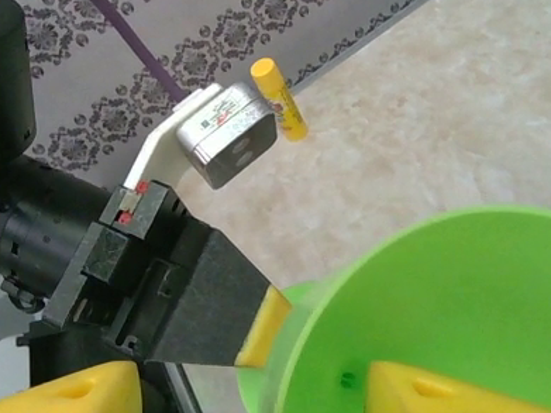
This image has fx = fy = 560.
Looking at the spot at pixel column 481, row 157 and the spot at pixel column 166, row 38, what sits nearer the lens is the spot at pixel column 481, row 157.
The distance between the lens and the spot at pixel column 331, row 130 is 24.0 inches.
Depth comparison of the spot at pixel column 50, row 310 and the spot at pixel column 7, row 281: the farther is the spot at pixel column 7, row 281.
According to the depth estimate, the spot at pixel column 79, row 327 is 8.8 inches from the camera.
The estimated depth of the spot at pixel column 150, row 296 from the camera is 9.2 inches.
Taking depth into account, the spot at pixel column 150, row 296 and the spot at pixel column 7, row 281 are 2.8 inches apart.
